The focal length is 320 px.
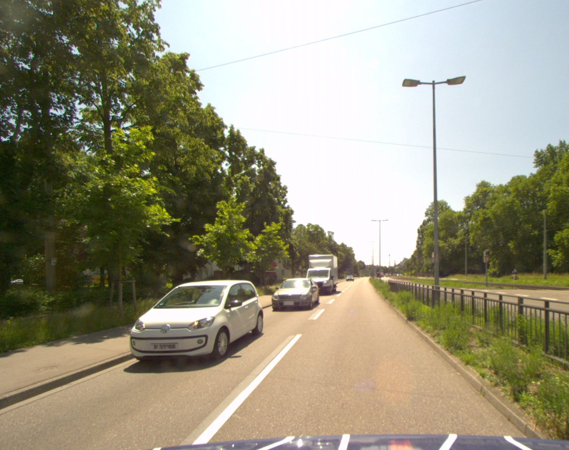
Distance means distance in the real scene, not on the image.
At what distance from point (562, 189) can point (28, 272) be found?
66.1 m

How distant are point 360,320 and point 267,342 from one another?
403 cm

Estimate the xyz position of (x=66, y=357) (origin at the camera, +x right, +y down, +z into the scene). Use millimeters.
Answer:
(-4262, 2713, 6967)

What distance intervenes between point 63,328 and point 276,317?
20.8 feet

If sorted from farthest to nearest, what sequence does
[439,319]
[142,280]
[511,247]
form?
[511,247], [142,280], [439,319]

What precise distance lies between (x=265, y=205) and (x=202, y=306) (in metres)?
30.3

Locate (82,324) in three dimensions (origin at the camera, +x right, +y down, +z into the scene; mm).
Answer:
(-5286, 2759, 9398)

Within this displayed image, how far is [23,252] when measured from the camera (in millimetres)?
13162

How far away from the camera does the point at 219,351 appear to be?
5915 millimetres

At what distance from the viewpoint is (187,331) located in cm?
571

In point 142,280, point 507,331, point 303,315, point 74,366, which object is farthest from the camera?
point 142,280

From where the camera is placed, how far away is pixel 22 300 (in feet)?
42.3

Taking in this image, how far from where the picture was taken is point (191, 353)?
18.2ft

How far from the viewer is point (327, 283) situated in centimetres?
2371

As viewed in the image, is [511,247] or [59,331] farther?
[511,247]

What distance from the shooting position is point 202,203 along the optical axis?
25.0 meters

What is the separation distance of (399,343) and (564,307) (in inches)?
435

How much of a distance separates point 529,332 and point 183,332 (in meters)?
5.90

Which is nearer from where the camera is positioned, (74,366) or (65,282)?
(74,366)

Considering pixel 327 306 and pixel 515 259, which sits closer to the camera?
pixel 327 306

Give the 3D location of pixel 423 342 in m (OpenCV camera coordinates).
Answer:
(3.08, 2.57, 6.27)

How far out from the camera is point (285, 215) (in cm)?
4012

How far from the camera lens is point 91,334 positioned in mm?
9140
